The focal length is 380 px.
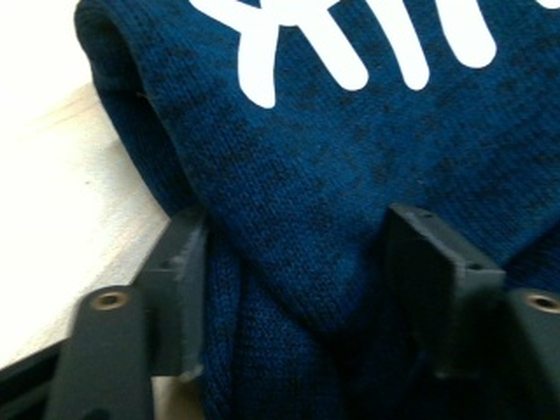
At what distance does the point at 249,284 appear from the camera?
3.47 inches

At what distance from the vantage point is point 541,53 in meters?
0.117

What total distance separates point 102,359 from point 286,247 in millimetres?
45

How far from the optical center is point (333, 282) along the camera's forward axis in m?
0.089

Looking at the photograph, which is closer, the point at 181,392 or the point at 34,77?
the point at 181,392

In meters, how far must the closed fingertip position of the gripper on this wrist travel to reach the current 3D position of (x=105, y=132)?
0.069

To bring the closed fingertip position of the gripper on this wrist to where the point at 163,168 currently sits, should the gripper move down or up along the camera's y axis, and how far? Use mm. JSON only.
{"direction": "up", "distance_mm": 18}

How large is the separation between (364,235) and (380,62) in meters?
0.051

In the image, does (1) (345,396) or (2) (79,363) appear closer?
(2) (79,363)

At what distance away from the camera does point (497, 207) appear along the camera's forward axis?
0.345 ft

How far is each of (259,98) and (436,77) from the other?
6.0 cm

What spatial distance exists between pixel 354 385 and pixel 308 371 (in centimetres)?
1.1

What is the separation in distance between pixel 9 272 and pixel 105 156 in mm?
41

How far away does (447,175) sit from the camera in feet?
0.363

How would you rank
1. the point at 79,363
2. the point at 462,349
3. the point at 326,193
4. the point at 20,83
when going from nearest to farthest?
the point at 79,363 < the point at 462,349 < the point at 326,193 < the point at 20,83

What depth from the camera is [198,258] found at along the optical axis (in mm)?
79

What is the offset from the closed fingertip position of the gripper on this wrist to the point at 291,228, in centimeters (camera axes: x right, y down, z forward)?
(-0.3, -0.3, -2.7)

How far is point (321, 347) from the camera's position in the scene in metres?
0.088

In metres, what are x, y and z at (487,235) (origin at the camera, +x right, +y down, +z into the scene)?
(0.055, 0.007, 0.102)

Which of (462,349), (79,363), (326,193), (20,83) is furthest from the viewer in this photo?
(20,83)

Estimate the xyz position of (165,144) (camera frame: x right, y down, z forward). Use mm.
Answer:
(-29, -17, 96)

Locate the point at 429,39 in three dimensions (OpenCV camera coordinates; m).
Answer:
(0.045, -0.052, 0.116)

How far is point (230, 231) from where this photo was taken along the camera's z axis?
0.086 metres

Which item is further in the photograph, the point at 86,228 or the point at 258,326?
the point at 86,228

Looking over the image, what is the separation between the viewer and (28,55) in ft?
0.401

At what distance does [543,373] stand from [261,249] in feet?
0.176

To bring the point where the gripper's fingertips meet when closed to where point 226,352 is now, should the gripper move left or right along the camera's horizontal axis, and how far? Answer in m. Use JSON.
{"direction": "left", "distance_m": 0.018}
